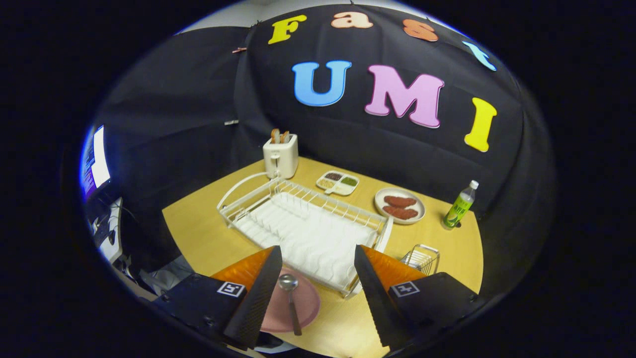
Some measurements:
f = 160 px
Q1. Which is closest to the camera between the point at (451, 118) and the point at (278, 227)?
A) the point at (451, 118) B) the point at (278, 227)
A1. B

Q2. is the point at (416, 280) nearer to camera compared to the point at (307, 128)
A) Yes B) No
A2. A

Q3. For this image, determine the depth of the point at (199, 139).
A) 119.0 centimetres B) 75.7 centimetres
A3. B

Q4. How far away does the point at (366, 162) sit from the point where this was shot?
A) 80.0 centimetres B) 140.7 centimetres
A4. A

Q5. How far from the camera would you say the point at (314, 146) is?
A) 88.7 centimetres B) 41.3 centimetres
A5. A

